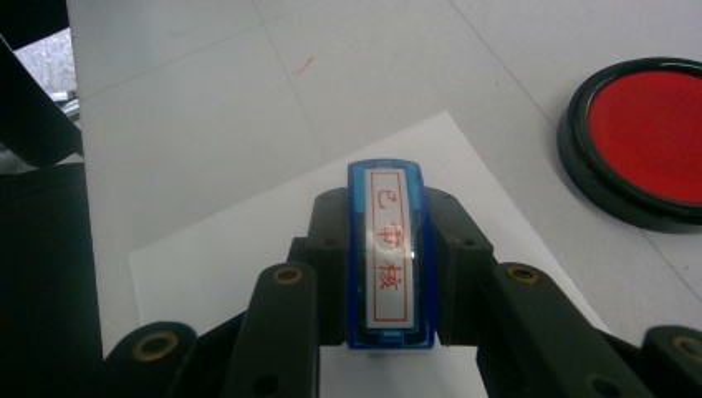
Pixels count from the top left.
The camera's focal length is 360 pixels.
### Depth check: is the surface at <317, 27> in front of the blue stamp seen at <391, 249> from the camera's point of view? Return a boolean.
False

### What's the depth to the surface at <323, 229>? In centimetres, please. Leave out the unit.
7.9

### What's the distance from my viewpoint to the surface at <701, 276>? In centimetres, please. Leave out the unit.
12.0

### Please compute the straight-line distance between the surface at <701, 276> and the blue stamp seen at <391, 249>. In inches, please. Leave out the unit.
4.7

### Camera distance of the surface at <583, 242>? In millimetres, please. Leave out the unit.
129

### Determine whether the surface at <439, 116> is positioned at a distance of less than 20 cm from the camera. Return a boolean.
True

